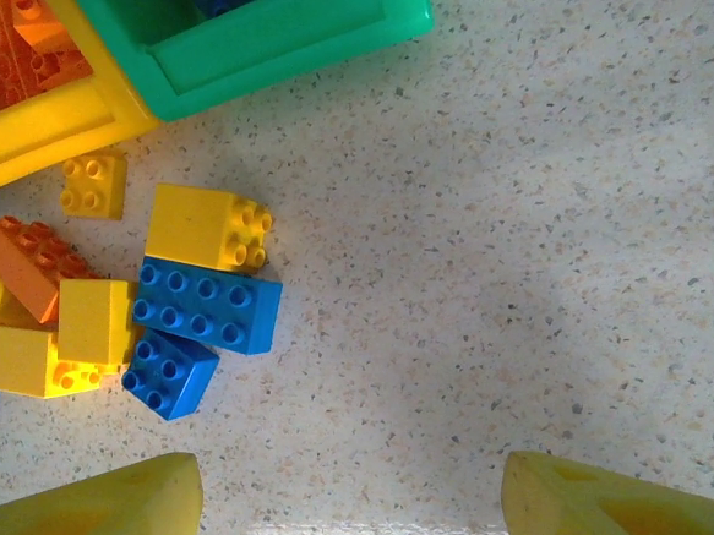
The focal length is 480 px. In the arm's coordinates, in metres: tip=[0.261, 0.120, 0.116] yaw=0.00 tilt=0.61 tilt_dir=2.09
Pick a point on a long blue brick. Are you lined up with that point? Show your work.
Long blue brick: at (207, 306)
Where the gripper would land, going straight down: (437, 399)
Error right in the image ≈ -0.094 m
Error up in the image ≈ 0.039 m
Image right, in the arm's axes = (cos(yaw), sin(yaw)) = (cos(0.00), sin(0.00)) = (1.000, 0.000)
Image up, in the arm's axes = (-sin(yaw), cos(yaw)) = (0.000, 1.000)
Move = error right × image right + error up × image up = -0.094 × (1.000, 0.000) + 0.039 × (0.000, 1.000) = (-0.094, 0.039) m
New position = tip + move = (0.261, 0.120) + (-0.094, 0.039) = (0.167, 0.159) m
Length of the move = √((-0.094)² + 0.039²) = 0.102 m
Lined up (within 0.02 m)? 0.102 ≥ 0.02, so no
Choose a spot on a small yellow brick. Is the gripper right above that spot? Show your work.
Small yellow brick: at (93, 184)
Where the gripper would land, going straight down: (437, 399)
Error right in the image ≈ -0.169 m
Error up in the image ≈ 0.104 m
Image right, in the arm's axes = (cos(yaw), sin(yaw)) = (cos(0.00), sin(0.00)) = (1.000, 0.000)
Image up, in the arm's axes = (-sin(yaw), cos(yaw)) = (0.000, 1.000)
Move = error right × image right + error up × image up = -0.169 × (1.000, 0.000) + 0.104 × (0.000, 1.000) = (-0.169, 0.104) m
New position = tip + move = (0.261, 0.120) + (-0.169, 0.104) = (0.092, 0.224) m
Length of the move = √((-0.169)² + 0.104²) = 0.198 m
Lined up (within 0.02 m)? 0.198 ≥ 0.02, so no
